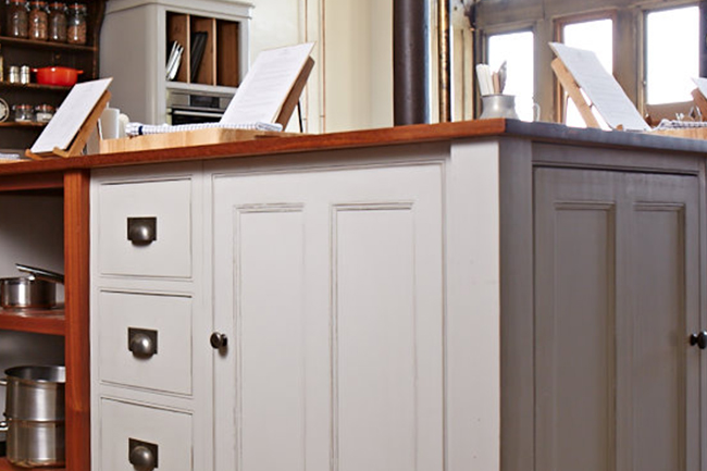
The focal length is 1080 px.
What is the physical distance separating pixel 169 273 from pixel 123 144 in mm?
408

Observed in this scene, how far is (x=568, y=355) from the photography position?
2126 mm

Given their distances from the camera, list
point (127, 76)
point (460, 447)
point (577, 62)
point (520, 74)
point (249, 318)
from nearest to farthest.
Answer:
point (460, 447) → point (249, 318) → point (577, 62) → point (127, 76) → point (520, 74)

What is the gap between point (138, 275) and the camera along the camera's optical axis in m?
2.67

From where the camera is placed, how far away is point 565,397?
2.12m

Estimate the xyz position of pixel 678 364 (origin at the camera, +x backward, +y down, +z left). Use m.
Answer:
(-2.45, 0.29, -0.71)

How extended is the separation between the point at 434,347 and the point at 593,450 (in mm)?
419

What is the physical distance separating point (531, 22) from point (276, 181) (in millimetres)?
7686

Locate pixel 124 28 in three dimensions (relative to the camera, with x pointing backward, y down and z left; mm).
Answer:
(-7490, -1435, 1591)

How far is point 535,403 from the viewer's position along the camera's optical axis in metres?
2.03

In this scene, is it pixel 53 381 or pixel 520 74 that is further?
pixel 520 74

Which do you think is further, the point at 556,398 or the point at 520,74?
the point at 520,74

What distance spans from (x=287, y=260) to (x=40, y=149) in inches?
48.0

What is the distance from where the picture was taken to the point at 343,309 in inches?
86.9

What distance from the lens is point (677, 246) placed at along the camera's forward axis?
2.45 m

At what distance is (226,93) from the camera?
7904 mm

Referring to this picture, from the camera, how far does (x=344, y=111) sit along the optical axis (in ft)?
32.0

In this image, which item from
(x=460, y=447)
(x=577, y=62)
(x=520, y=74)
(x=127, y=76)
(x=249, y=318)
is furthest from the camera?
(x=520, y=74)

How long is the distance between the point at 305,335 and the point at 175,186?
546 millimetres

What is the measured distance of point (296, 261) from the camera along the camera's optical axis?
230 centimetres

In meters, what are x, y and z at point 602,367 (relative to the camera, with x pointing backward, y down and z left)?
(-2.22, 0.27, -0.50)

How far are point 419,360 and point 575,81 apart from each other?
42.0 inches

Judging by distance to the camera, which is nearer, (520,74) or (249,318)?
(249,318)
